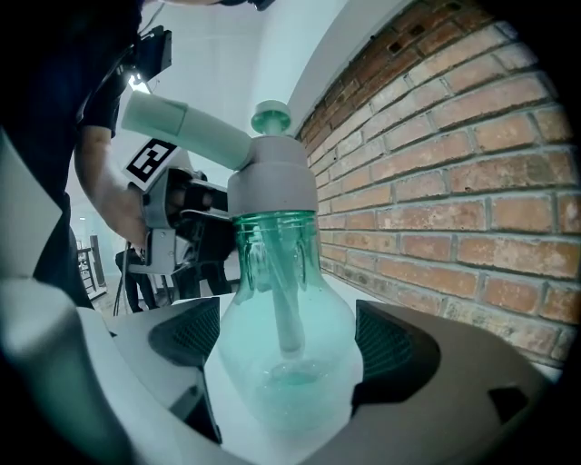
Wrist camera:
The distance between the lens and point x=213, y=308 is 71 millimeters.
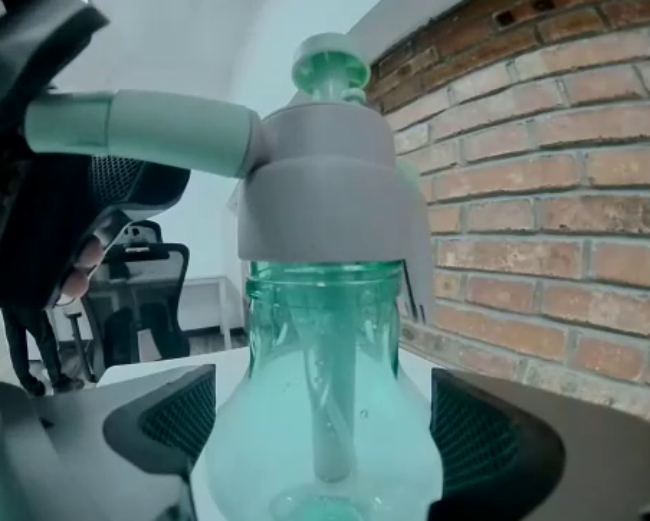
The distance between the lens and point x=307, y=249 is 60 millimeters.
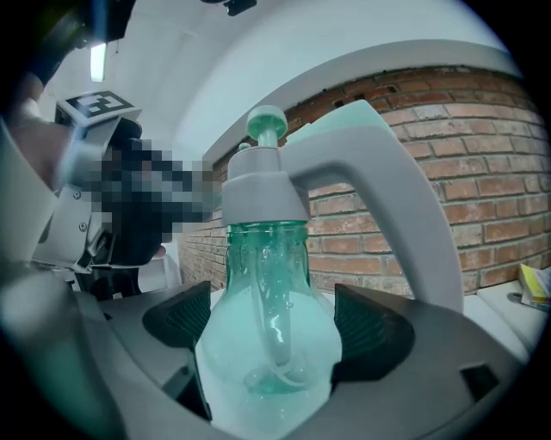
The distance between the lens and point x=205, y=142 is 664 millimeters.
